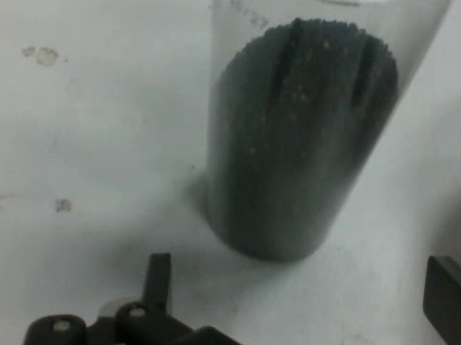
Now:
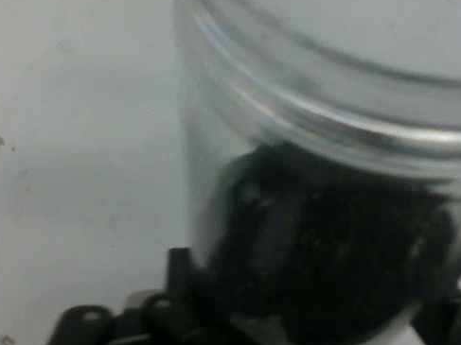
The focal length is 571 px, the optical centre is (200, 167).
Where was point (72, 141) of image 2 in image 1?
[114, 56]
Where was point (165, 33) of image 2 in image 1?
out of view
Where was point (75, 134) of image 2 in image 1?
[116, 51]
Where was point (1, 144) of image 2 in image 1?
[56, 56]
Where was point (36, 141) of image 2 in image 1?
[84, 55]
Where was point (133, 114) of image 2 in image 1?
[166, 37]
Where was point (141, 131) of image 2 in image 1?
[172, 50]
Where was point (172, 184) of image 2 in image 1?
[197, 93]
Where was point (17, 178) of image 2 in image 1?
[69, 83]
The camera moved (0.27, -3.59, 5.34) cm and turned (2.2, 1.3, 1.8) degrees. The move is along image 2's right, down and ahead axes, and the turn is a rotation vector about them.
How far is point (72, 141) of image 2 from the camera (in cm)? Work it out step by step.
Same point in image 1: (114, 56)
Lens distortion: small
Corrected for the turn = (114, 56) rotated by (-2.2, -1.3, -1.8) degrees = (98, 81)
Parallax in y = 81 − 141 = -60 px
Pixels from centre = 81 − 167 = -86 px
Depth = (focal length × move down − pixels from centre × move ahead) ÷ parallax = (571 × (-3.59) − (-86) × 5.34) ÷ (-60) = (-2049.89 − (-459.24)) ÷ (-60) = -1590.65 ÷ (-60) = 26.5 cm
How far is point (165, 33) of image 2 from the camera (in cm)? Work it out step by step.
Same point in image 1: out of view, so can't triangulate
Depth ≈ 30.2 cm
